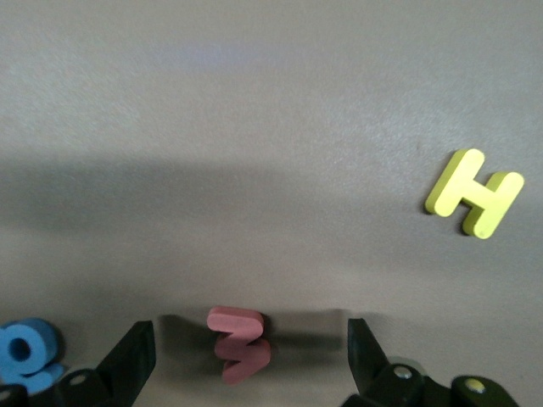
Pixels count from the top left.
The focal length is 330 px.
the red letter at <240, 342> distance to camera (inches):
5.8
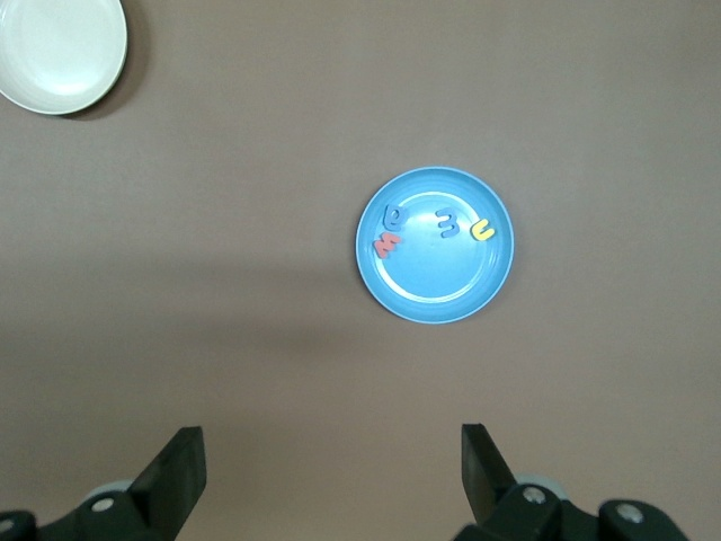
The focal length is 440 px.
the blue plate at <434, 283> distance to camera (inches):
22.5
